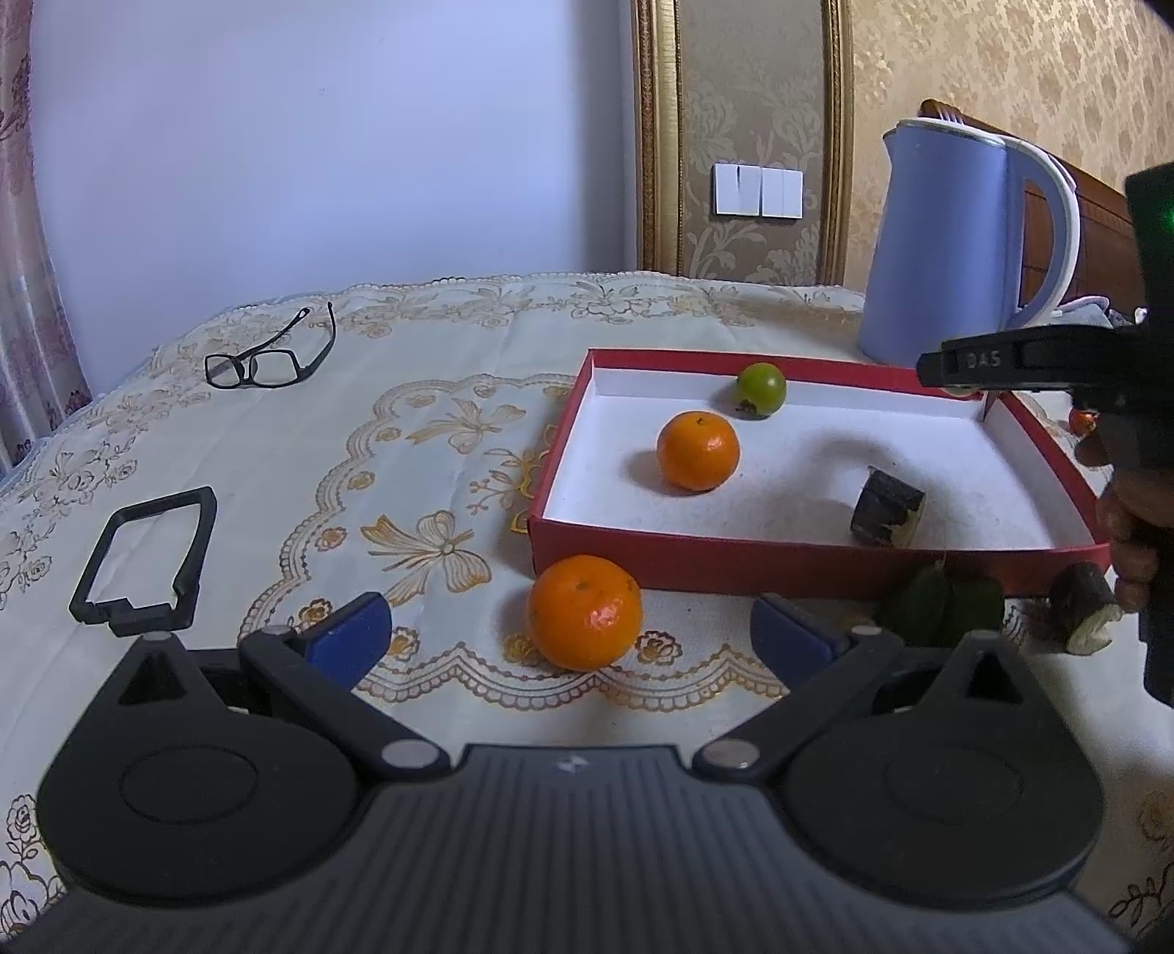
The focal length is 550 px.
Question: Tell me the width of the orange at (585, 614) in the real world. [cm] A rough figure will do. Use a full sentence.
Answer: In reality, the orange at (585, 614) is 4cm wide.

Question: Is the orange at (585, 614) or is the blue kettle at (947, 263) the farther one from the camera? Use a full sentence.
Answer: In terms of distance to the camera, between the orange at (585, 614) and the blue kettle at (947, 263) the larger belongs to the blue kettle.

